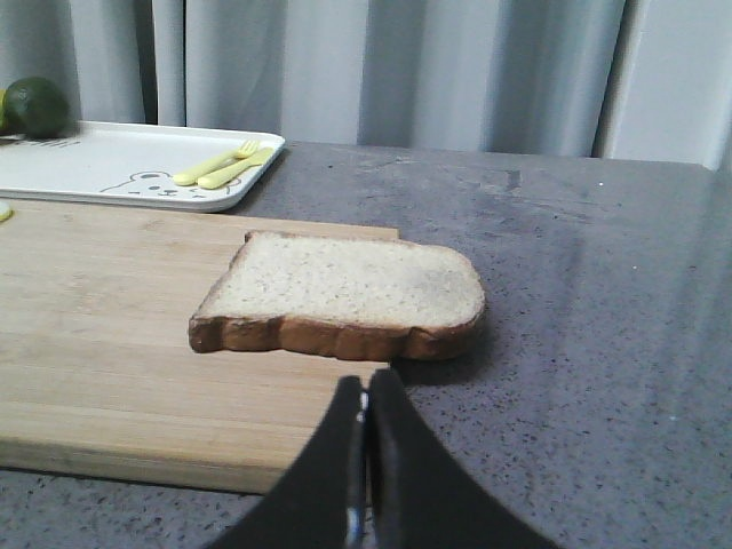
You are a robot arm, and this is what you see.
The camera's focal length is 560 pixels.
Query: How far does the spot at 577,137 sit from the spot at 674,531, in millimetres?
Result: roughly 602 mm
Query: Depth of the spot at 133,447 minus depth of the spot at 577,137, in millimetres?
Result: roughly -517 mm
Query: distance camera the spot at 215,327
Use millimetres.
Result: roughly 254 mm
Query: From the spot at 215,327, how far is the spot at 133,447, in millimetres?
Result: roughly 65 mm
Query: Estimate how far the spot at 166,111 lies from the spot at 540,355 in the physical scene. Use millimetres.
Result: roughly 612 mm
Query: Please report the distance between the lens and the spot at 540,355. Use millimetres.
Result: roughly 297 mm
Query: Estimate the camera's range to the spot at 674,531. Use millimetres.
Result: roughly 199 mm
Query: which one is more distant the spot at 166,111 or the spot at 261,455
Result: the spot at 166,111
